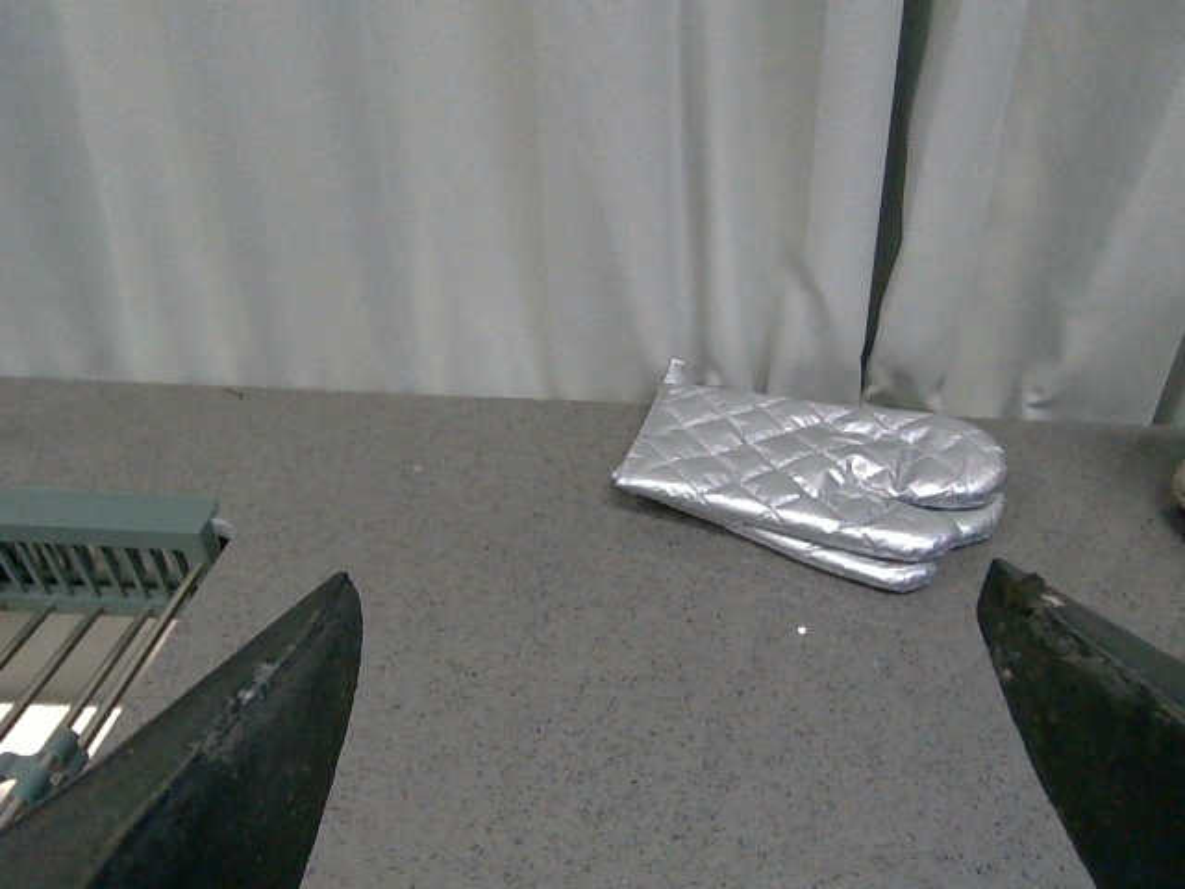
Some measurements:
Q: How far does the mitts extend at its longest?
A: The real-world length of the mitts comes to approximately 255 mm.
Q: How far away does the grey-green rack sit from the point where this was shot?
A: The estimated depth of the grey-green rack from the camera is 489 mm.
